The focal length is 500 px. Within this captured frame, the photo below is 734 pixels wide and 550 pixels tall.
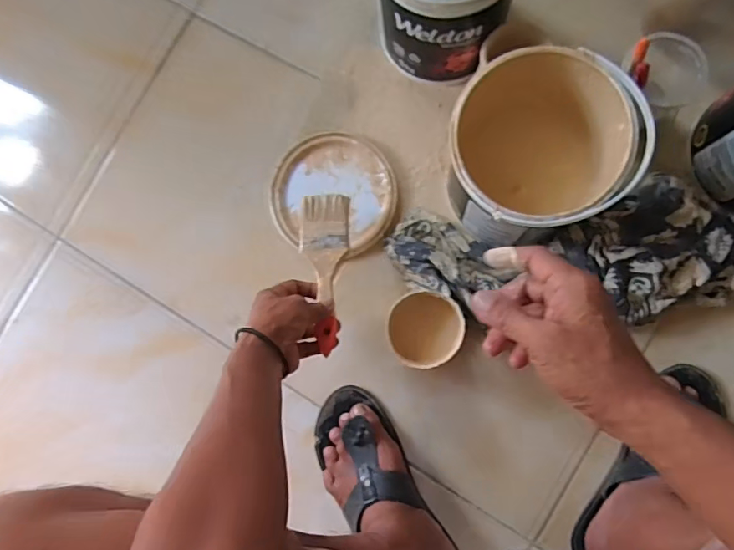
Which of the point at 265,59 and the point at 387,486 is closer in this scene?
the point at 387,486

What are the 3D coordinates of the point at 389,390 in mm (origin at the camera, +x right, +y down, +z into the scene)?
(30, 155, 669)

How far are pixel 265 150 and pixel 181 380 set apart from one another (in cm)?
35.5

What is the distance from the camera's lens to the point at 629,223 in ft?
2.014

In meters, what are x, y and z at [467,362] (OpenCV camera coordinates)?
(0.132, 0.115, 0.654)

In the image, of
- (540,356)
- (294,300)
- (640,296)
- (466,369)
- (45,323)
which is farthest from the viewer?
(45,323)

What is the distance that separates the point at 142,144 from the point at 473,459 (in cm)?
66.2

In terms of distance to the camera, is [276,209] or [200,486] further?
[276,209]

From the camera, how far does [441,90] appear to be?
27.57 inches

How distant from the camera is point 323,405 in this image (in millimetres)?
685

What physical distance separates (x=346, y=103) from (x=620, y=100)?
1.205 feet

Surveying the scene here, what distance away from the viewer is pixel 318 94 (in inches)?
28.69

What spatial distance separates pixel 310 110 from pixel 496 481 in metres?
0.577

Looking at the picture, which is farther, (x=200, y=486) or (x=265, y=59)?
(x=265, y=59)

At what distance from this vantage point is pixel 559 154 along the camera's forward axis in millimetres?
600

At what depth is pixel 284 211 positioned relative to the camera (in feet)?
2.346

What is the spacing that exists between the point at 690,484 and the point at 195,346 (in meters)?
0.610

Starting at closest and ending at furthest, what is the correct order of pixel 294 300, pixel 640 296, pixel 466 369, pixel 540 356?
1. pixel 540 356
2. pixel 294 300
3. pixel 640 296
4. pixel 466 369

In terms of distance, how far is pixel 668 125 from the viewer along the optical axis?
2.187 feet

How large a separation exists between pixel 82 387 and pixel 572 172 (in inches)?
28.32

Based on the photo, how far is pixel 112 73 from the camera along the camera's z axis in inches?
36.79

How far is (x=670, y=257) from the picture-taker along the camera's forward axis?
596mm

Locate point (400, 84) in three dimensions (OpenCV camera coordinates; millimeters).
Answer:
(47, -271, 712)
